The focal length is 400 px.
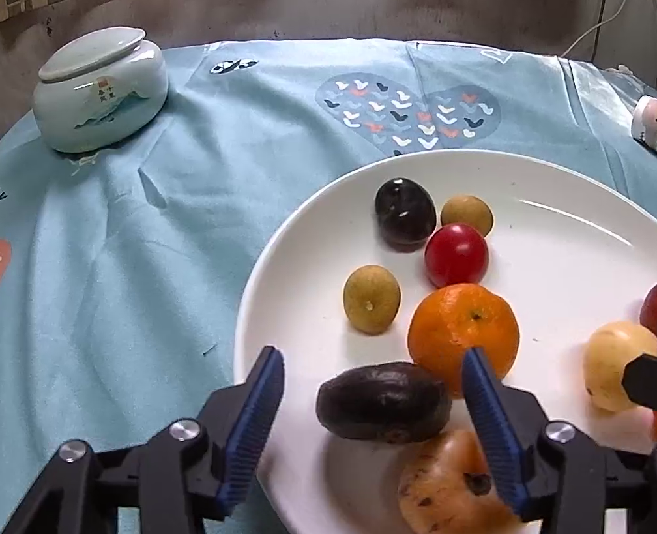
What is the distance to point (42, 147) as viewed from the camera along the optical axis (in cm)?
30.4

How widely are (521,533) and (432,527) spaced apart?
4.6cm

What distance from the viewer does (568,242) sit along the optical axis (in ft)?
0.691

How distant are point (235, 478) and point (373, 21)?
976 mm

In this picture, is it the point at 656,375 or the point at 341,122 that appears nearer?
the point at 656,375

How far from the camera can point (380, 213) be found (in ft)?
0.656

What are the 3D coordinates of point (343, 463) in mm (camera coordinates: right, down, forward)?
(4, 72, 134)

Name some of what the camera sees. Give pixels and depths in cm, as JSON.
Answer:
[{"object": "dark plum", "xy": [404, 214], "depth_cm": 19.5}, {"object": "red cherry tomato", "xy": [456, 255], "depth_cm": 17.2}, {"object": "spotted orange-yellow fruit", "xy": [453, 496], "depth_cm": 9.9}, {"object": "lidded ceramic jar", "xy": [101, 92], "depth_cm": 26.1}, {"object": "dark oblong fruit", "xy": [384, 401], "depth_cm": 11.6}, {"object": "white plate", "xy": [567, 242], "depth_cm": 21.1}]

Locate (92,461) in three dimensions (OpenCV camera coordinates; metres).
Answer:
(-0.052, 0.042, 0.068)

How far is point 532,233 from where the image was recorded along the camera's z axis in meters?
0.217

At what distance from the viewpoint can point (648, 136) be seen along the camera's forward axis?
0.298 metres

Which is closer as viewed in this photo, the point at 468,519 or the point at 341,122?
the point at 468,519

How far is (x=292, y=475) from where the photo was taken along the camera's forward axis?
0.115 metres

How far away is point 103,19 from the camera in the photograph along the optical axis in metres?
0.749

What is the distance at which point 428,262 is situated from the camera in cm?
18.1

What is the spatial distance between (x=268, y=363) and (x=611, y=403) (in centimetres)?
13.2

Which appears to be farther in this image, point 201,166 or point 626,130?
point 626,130

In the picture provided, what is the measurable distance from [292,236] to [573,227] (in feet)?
0.557
